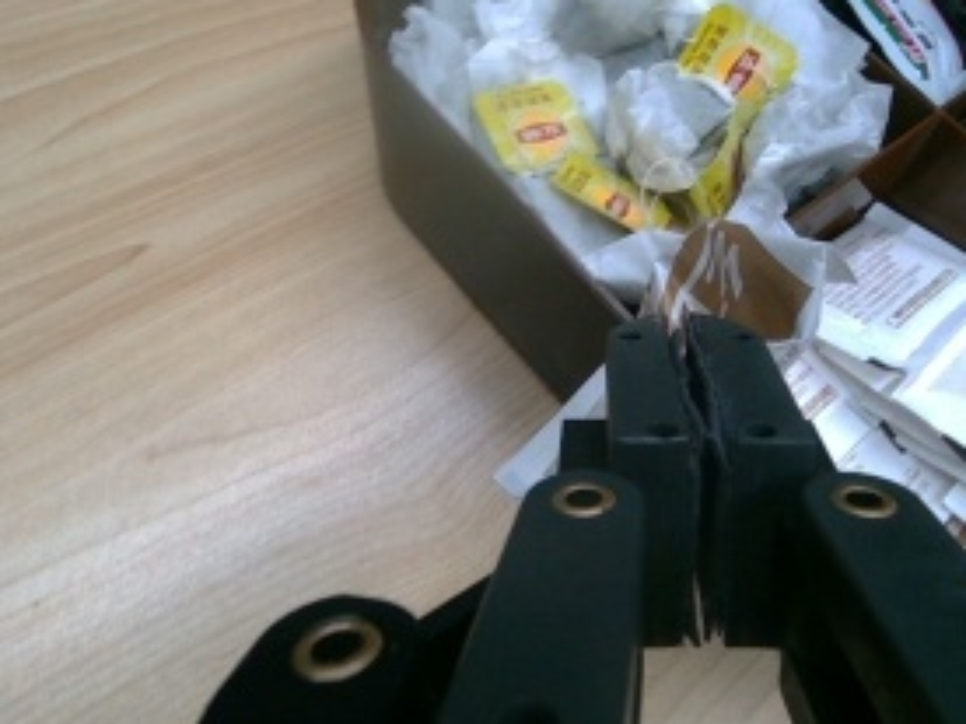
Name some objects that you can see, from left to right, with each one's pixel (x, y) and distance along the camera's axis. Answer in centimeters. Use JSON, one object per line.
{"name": "white wrapped tea bag", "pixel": [428, 50], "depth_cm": 20.3}
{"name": "yellow tea bag tag", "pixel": [530, 127], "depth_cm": 20.9}
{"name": "yellow tea bag tag", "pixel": [579, 176], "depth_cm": 20.0}
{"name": "white wrapped tea bag", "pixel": [663, 124], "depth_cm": 18.9}
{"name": "yellow tea bag tag", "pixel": [719, 183], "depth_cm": 19.8}
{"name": "yellow tea bag tag", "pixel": [733, 50], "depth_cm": 22.4}
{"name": "white wrapped tea bag", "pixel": [806, 138], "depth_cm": 20.2}

